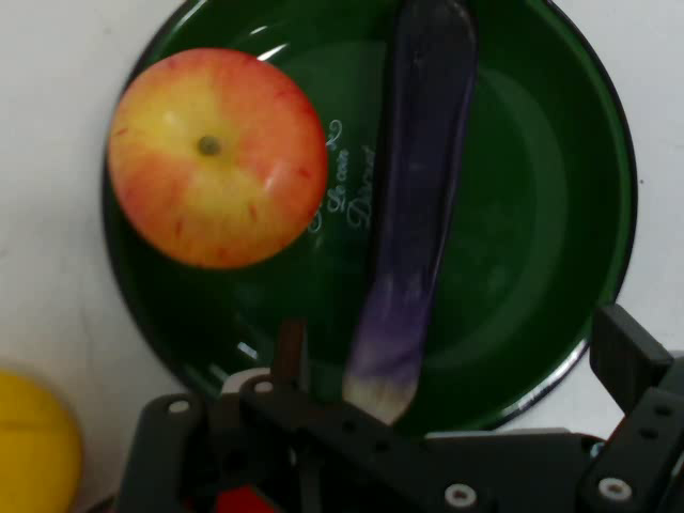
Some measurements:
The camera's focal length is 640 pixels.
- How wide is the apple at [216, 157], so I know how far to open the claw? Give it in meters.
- 0.083 meters.
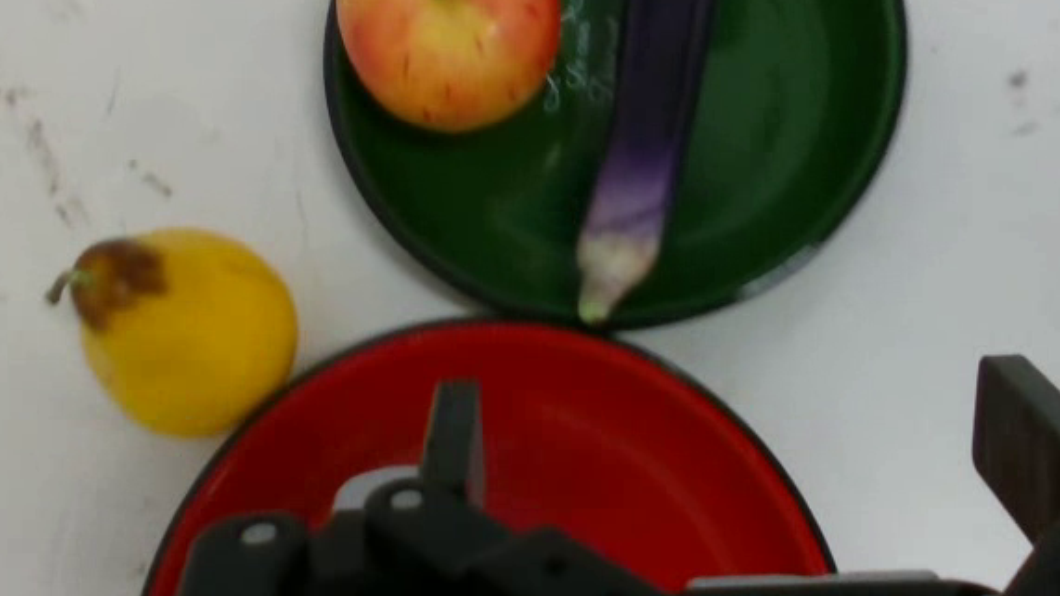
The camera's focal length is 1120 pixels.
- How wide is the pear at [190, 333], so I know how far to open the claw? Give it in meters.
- 0.070 meters.
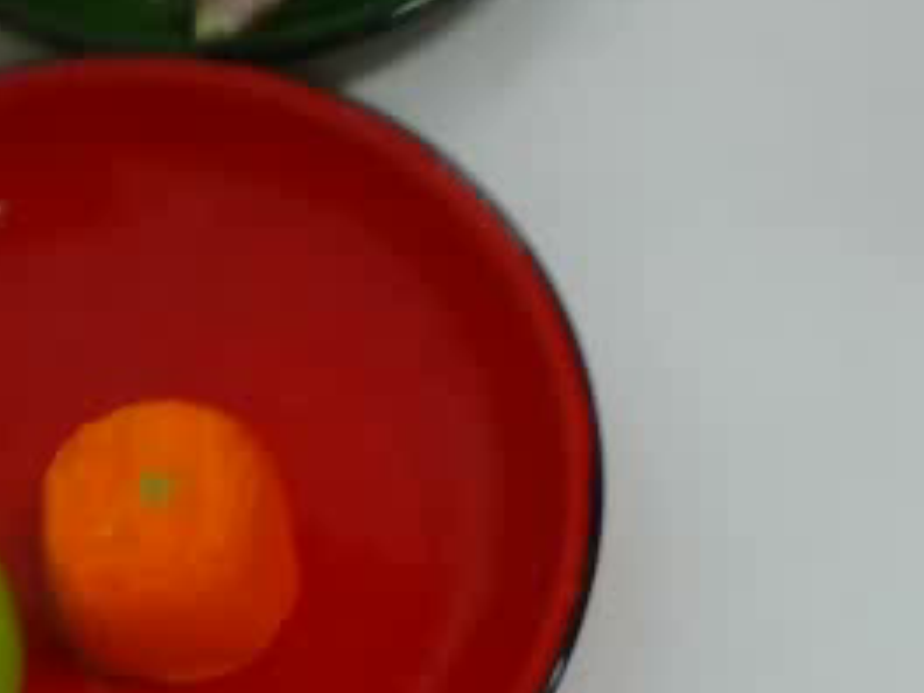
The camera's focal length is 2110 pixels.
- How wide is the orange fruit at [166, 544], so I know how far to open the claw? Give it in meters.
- 0.058 meters.
